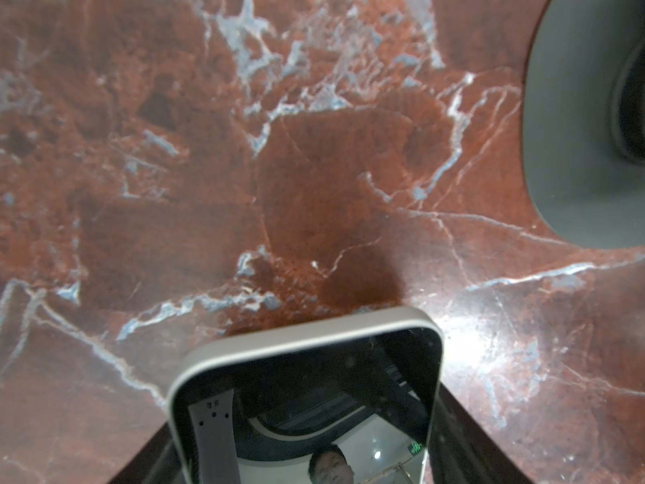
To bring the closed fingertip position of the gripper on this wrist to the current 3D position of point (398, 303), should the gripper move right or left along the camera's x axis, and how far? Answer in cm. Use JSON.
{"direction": "right", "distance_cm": 2.5}

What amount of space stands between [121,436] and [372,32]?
0.150 m

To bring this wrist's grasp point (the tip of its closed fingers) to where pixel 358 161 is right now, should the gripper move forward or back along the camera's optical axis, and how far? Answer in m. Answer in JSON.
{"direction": "back", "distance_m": 0.017}

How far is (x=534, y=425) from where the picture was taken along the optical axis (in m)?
0.107

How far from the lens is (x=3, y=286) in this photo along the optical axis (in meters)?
0.084

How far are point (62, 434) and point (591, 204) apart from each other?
0.638 ft

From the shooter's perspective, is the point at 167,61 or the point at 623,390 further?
the point at 623,390

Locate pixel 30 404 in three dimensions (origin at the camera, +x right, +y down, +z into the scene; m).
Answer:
(-0.103, 0.054, 0.096)

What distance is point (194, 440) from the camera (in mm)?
62

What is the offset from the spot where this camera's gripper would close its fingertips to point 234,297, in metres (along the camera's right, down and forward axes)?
(-0.028, -0.034, -0.007)

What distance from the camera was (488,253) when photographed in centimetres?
8.6

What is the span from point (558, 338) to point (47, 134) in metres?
0.170

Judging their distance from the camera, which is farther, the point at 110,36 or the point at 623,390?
the point at 623,390

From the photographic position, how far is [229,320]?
90 mm

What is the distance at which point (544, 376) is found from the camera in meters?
0.100

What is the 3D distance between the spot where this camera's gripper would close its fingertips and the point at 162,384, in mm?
56

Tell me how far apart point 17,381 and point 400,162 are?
14.4cm

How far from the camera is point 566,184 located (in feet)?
0.263

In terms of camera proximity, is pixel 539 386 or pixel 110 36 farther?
pixel 539 386

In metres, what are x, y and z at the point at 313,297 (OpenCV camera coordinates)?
(-0.003, 0.017, 0.088)

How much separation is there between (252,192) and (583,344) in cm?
12.4

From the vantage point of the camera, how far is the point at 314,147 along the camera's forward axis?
0.076 metres

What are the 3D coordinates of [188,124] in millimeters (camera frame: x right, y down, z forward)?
(-36, -30, 74)

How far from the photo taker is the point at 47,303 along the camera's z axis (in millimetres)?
86

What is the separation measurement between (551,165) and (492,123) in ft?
0.073
